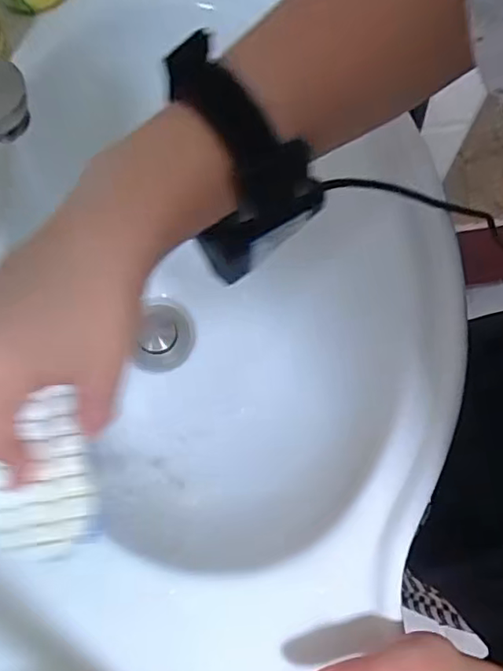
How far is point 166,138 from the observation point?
246 mm

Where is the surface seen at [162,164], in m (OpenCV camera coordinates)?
(-0.037, -0.067, 0.249)

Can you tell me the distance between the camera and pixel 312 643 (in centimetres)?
29.4

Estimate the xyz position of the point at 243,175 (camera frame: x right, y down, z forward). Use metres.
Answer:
(-0.003, -0.063, 0.251)

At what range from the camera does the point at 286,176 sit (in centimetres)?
25.8

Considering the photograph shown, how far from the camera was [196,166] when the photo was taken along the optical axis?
24.7 cm

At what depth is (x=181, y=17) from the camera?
0.491 metres

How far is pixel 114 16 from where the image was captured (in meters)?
0.473

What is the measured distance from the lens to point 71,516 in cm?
26.6

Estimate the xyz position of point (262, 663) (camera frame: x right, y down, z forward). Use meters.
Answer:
(0.007, 0.192, 0.290)

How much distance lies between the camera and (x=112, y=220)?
0.840ft

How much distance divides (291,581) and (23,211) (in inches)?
13.02

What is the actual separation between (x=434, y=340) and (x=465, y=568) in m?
0.182

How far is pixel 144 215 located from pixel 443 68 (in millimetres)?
147

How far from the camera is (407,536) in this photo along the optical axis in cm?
32.1
